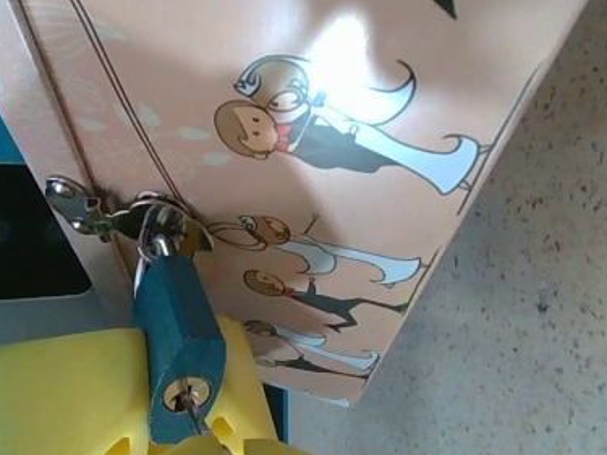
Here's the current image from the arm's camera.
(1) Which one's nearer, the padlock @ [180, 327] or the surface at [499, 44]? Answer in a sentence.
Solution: The padlock @ [180, 327] and the surface at [499, 44] differ in depth, and the closer of them is the surface at [499, 44].
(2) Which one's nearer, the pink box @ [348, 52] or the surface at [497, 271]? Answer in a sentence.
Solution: The pink box @ [348, 52] and the surface at [497, 271] differ in depth, and the closer of them is the pink box @ [348, 52].
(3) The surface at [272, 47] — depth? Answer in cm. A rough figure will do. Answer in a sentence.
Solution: The estimated depth of the surface at [272, 47] from the camera is 8 centimeters.
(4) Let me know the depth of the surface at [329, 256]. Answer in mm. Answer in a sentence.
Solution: In this image, the depth of the surface at [329, 256] is roughly 122 millimeters.
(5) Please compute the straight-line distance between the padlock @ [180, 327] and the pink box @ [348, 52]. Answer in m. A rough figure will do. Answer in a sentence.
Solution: The distance separating the padlock @ [180, 327] and the pink box @ [348, 52] is roughly 0.05 meters.
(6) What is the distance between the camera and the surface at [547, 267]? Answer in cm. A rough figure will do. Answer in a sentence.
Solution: The surface at [547, 267] sits 21 centimeters from the camera.
